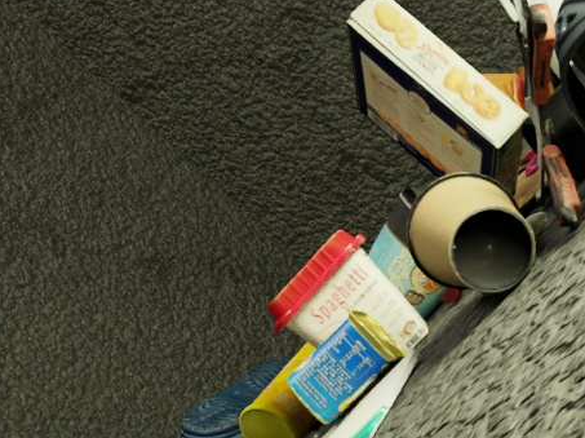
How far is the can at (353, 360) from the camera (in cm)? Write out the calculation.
Edge pixels: (302, 404), (383, 328)
Physical span across the line of sight ≈ 9.5 cm
Span in the image = √((383 − 302)² + (404 − 328)²) = 111 px
Focal length ≈ 1180 px
Distance from the camera = focal length × physical span / span in the image = 1180 × 9.5 / 111 = 101.0 cm
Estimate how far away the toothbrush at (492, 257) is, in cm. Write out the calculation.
Edge pixels: (450, 252), (536, 252)
Physical span across the line of sight ≈ 7.3 cm
Span in the image = 536 − 450 = 86 px
Distance from the camera = focal length × physical span / span in the image = 1180 × 7.3 / 86 = 100.2 cm
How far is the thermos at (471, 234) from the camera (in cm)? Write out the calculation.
Edge pixels: (406, 241), (536, 241)
Physical span across the line of sight ≈ 9.7 cm
Span in the image = 536 − 406 = 130 px
Distance from the camera = focal length × physical span / span in the image = 1180 × 9.7 / 130 = 88.0 cm
